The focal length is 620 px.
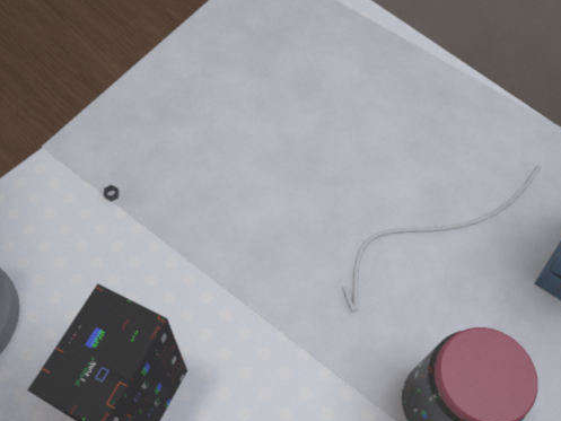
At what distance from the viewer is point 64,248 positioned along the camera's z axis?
676mm

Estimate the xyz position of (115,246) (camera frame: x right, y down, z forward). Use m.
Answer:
(-0.184, 0.040, 0.680)

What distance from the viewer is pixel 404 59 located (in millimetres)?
821

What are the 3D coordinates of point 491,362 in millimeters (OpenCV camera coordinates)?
(172, 124, 507)

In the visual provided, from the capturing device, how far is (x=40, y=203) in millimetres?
701

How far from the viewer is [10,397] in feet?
1.96

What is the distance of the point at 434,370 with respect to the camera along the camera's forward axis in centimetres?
51.8

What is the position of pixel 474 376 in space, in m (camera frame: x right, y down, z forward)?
(0.156, 0.134, 0.501)

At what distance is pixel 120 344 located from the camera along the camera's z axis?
0.45 metres

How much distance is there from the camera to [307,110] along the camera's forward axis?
777mm

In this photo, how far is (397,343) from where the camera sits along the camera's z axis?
0.64 metres

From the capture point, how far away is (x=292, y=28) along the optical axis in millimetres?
839
